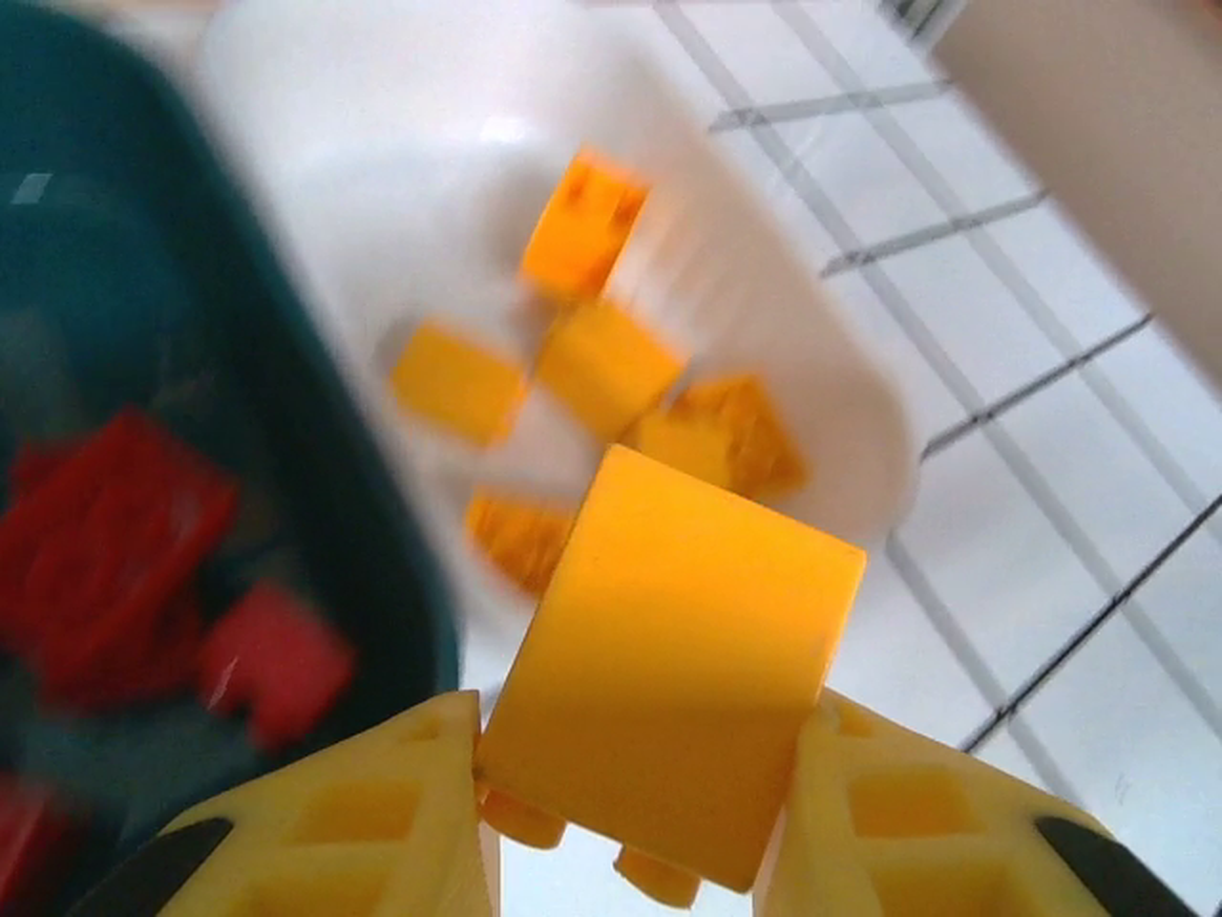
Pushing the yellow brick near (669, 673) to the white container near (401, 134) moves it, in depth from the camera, farther
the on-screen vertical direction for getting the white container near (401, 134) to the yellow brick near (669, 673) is down
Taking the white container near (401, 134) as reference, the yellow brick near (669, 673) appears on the right side in the photo.
